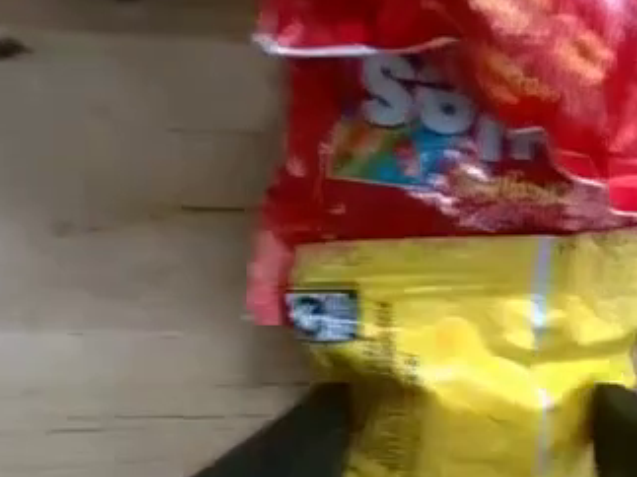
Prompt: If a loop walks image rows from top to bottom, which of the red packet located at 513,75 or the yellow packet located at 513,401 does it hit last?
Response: the yellow packet

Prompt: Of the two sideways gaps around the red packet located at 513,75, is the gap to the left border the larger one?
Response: yes

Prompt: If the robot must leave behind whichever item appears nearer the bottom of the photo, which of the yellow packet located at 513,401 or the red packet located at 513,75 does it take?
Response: the red packet

